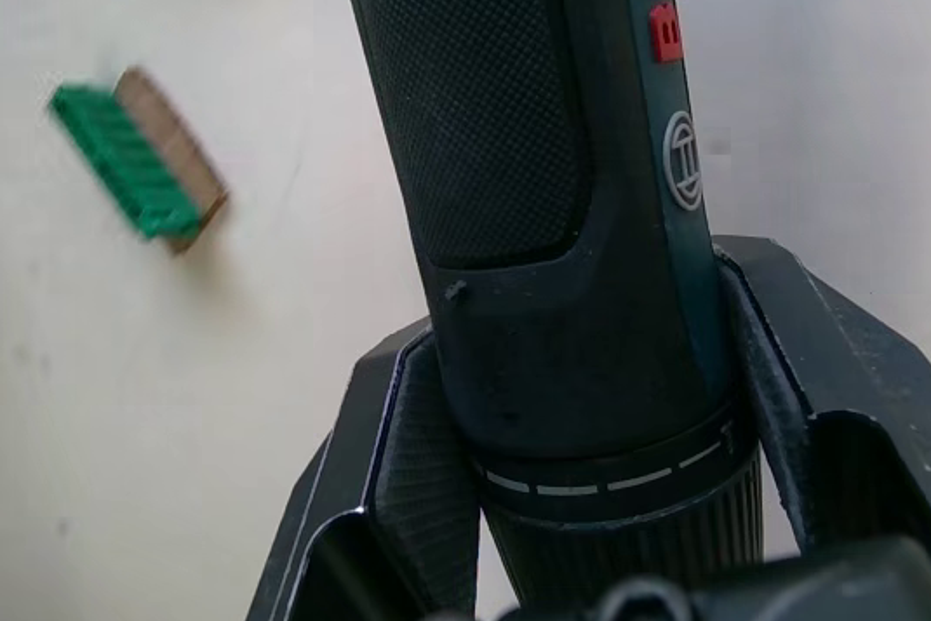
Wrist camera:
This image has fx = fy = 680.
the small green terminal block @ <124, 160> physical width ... 14 millimetres
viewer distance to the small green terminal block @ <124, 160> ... 162 millimetres
